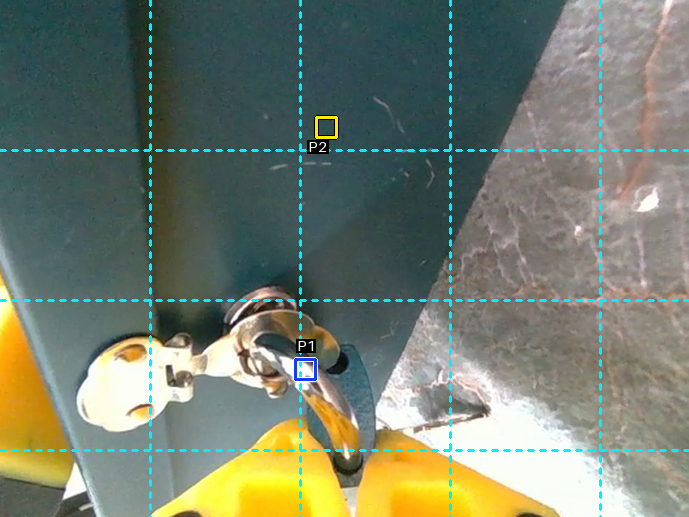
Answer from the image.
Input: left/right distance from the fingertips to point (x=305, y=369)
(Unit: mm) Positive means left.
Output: 9
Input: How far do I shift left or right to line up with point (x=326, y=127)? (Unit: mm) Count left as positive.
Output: 5
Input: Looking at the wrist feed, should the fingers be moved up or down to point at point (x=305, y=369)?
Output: up
